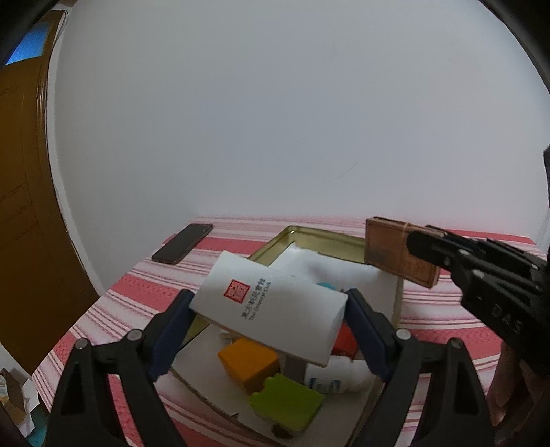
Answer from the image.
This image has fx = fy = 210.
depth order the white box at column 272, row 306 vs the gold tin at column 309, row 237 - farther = gold tin
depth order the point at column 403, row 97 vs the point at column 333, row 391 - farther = point at column 403, row 97
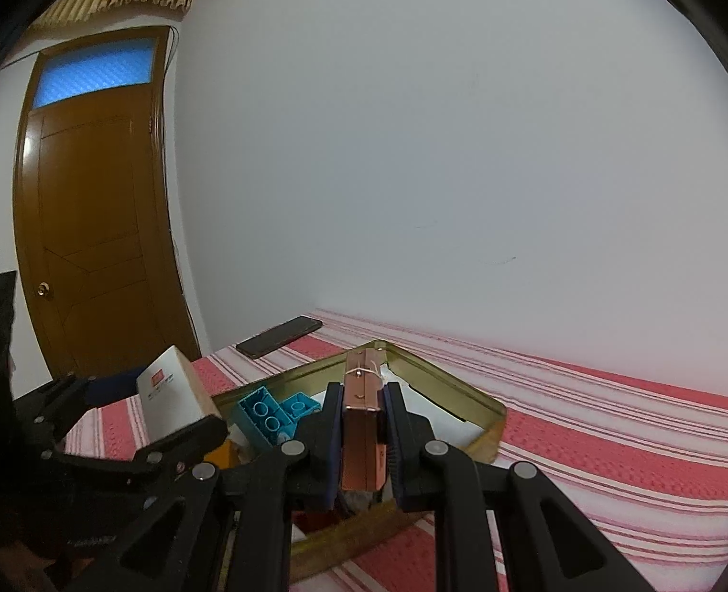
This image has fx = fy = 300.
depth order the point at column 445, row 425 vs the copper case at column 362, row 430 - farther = point at column 445, row 425
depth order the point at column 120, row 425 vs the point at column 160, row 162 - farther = point at column 160, row 162
